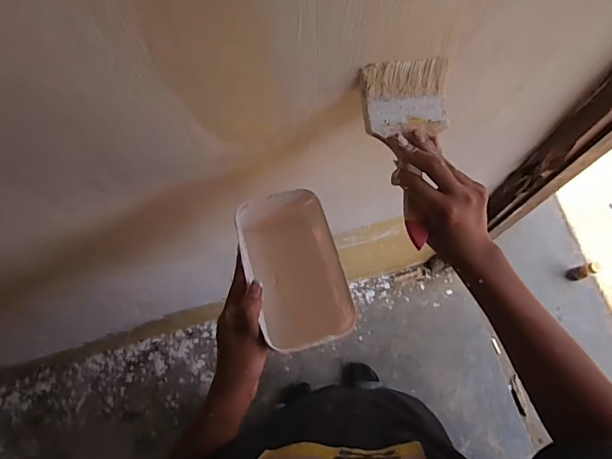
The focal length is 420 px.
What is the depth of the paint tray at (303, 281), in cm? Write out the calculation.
Edges: (271, 195), (315, 346)
Actual span across the view ≈ 19.5 cm
Span in the image = √((315 - 271)² + (346 - 195)²) = 157 px
Distance from the camera = focal length × actual span / span in the image = 420 × 19.5 / 157 = 52.2 cm
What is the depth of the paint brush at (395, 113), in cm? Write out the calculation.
Edges: (417, 59), (417, 249)
Actual span across the view ≈ 20.1 cm
Span in the image = 249 - 59 = 190 px
Distance from the camera = focal length × actual span / span in the image = 420 × 20.1 / 190 = 44.4 cm
